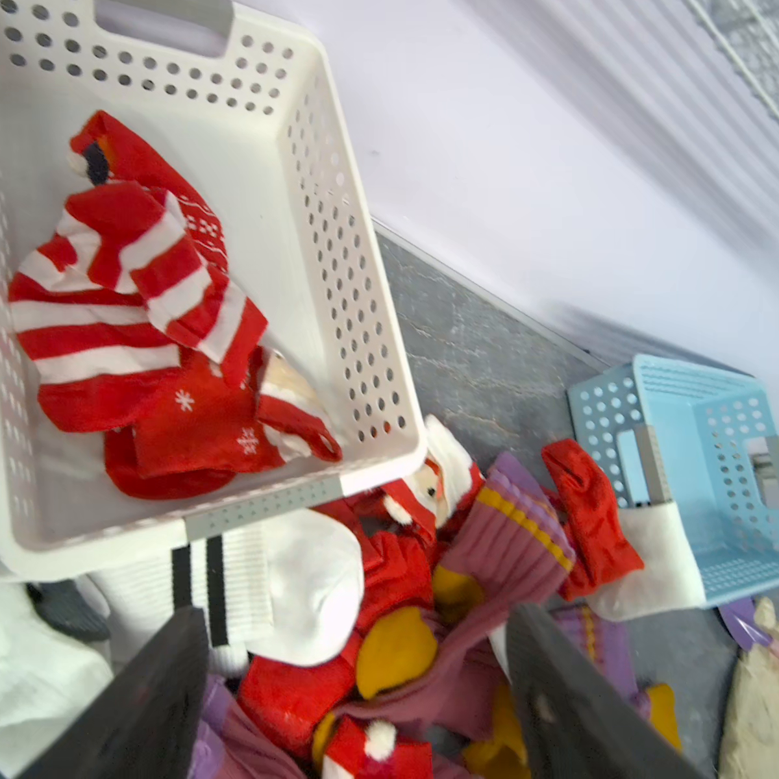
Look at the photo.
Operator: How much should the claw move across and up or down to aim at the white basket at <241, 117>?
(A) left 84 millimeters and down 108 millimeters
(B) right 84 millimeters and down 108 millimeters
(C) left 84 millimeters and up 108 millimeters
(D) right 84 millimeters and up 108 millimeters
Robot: C
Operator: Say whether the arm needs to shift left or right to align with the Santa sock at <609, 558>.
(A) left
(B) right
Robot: B
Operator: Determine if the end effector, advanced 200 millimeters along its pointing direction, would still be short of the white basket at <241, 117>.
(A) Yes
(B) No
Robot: A
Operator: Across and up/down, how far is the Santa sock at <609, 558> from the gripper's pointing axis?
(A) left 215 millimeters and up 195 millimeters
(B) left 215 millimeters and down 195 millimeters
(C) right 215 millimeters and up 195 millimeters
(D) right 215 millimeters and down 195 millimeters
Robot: D
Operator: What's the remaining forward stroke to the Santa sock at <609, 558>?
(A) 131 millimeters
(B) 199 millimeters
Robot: B
